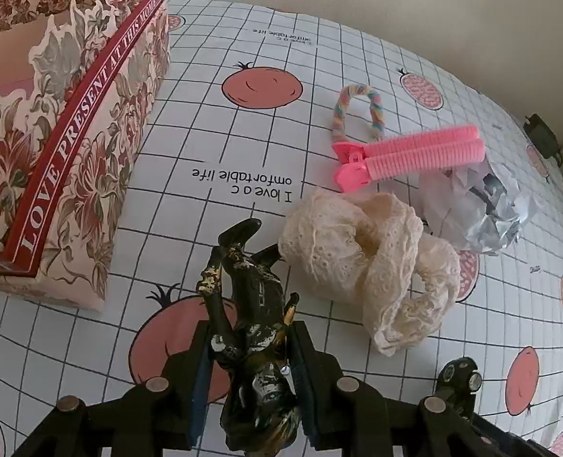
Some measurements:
Input: Would you say the point at <321, 408> lies more than 0.17 metres from where the camera is?
Output: no
Input: So how far away from us is the point at <438, 149> in this picture in metres? Number only.
Output: 0.162
Input: Can you tell if the point at <17, 315> is closer to the camera than the point at <260, 71>?
Output: yes
